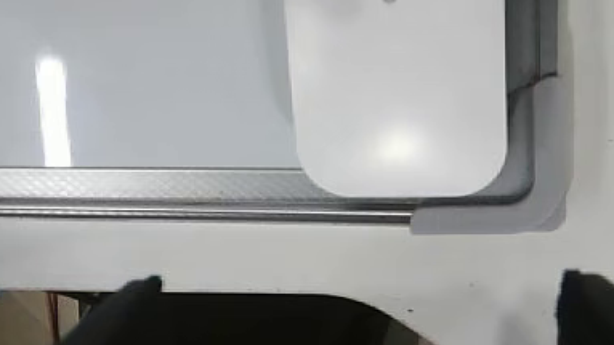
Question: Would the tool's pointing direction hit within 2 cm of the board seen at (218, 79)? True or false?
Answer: False

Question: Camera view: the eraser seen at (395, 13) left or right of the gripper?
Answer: right

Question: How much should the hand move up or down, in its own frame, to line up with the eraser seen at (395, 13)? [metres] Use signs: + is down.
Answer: -0.023

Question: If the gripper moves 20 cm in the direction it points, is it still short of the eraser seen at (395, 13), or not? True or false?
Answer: False

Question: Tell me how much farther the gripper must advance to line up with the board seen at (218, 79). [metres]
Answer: 0.143

